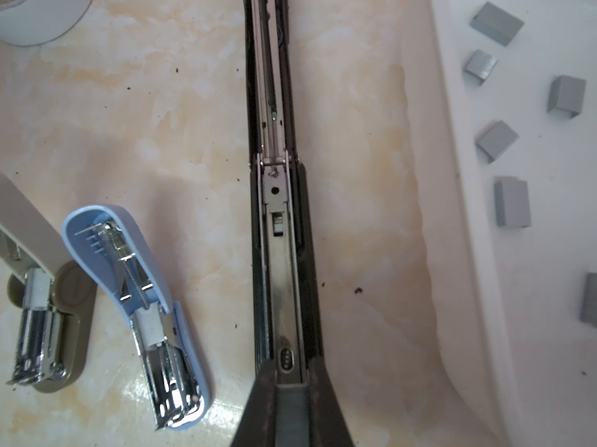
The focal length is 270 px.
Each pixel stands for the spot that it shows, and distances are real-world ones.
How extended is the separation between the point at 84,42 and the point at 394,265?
246 millimetres

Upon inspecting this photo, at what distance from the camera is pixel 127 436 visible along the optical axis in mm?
139

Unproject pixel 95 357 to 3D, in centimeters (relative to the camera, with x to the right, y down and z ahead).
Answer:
(-11.5, 7.1, 14.6)

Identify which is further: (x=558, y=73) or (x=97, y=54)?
(x=97, y=54)

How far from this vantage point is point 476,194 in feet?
0.274

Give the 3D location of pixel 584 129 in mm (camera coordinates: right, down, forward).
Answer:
(155, -48, 150)

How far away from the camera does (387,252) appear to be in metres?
0.148

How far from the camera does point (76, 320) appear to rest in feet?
0.462

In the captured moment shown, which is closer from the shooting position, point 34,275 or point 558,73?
point 34,275

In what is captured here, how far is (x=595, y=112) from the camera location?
0.151m

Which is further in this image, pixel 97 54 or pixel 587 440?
pixel 97 54

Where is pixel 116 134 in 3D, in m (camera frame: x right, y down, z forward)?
(-0.117, -0.053, 0.167)

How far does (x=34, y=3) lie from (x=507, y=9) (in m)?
0.289

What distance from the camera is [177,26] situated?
0.580ft

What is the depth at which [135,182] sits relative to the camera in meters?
0.161

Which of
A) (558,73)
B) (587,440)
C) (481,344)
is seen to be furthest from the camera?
(558,73)

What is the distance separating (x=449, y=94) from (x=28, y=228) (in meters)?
0.179

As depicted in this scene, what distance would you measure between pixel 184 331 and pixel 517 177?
0.636ft

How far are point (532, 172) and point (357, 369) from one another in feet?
0.445

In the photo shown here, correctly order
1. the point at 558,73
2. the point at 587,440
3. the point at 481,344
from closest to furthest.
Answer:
the point at 481,344, the point at 587,440, the point at 558,73

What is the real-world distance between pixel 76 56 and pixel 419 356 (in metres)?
0.277

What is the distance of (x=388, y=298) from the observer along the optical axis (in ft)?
0.472

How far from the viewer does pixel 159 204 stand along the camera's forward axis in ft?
0.519
